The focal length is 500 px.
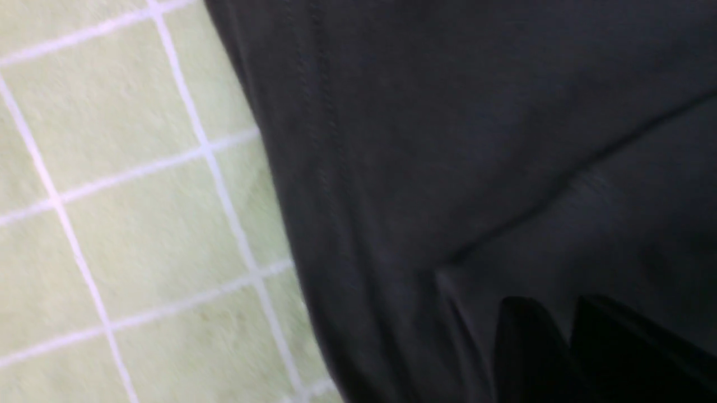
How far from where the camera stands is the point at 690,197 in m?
0.149

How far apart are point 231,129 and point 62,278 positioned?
0.067 meters

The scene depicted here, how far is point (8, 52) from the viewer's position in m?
0.139

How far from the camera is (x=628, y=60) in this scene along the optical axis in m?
0.146

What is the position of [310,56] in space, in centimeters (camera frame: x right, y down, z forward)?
(-1.4, -4.2, 14.2)

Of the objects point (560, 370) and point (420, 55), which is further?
point (420, 55)

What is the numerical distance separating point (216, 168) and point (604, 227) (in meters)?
0.114

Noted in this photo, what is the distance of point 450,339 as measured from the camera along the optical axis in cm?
15.6

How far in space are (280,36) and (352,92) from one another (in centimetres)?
2.5

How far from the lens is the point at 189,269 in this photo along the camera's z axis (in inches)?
5.97

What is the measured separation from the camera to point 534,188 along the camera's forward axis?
0.148 metres

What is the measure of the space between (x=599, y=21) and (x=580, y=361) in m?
0.095

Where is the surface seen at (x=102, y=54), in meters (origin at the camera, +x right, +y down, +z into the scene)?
(-0.071, -0.043, 0.141)

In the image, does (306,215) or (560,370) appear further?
(306,215)

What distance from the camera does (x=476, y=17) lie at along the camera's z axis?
143 mm

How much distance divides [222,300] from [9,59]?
8.9cm

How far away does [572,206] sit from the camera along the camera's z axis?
14.9 cm

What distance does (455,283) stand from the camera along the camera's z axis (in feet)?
0.497

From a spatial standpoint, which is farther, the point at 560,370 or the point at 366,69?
the point at 366,69

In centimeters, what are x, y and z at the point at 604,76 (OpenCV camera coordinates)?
(7.0, -3.7, 14.5)

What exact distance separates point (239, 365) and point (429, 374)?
0.059 meters
